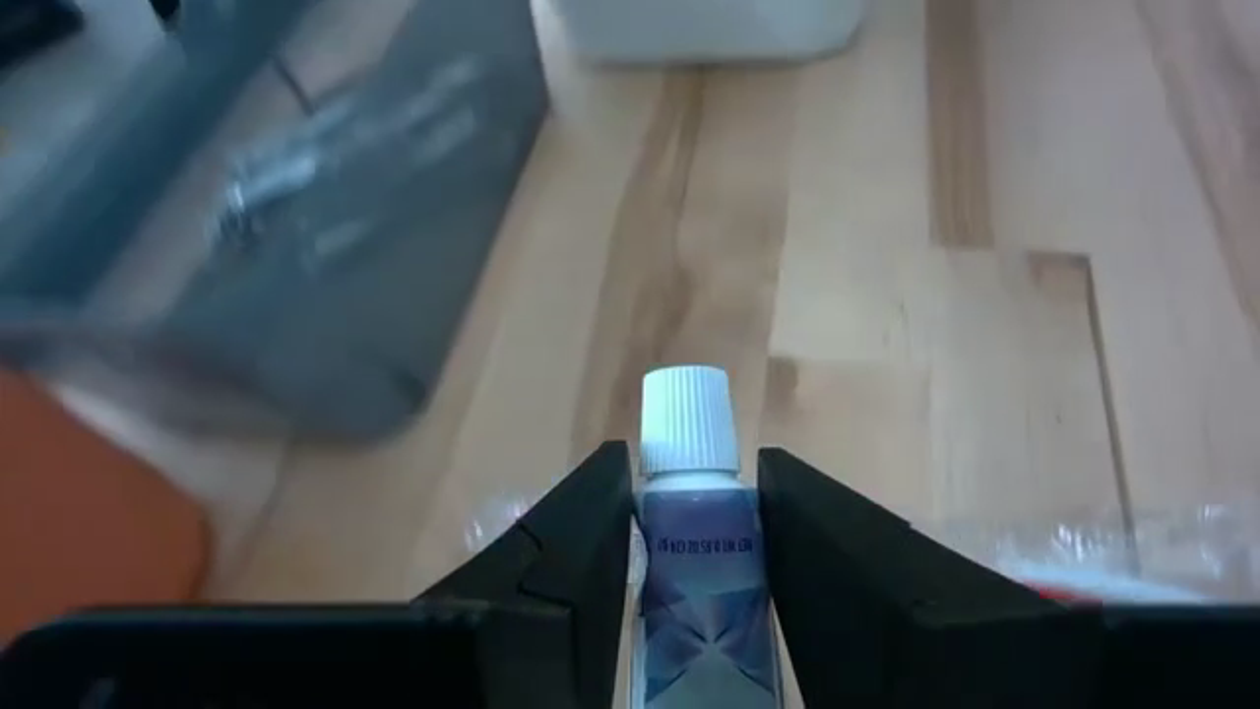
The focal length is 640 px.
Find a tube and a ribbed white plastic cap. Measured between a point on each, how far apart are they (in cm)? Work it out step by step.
Tube: at (697, 589), depth ≈ 8.8 cm
Ribbed white plastic cap: at (688, 418), depth ≈ 10.2 cm
Difference across the image ≈ 2.3 cm
Depth difference = 10.2 - 8.8 = 1.4 cm
Total distance = √(difference across the image² + depth difference²) = √(2.3² + 1.4²) = 2.7 cm
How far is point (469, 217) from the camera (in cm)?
23.6
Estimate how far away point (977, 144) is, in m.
0.211
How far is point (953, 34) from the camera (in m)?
0.241
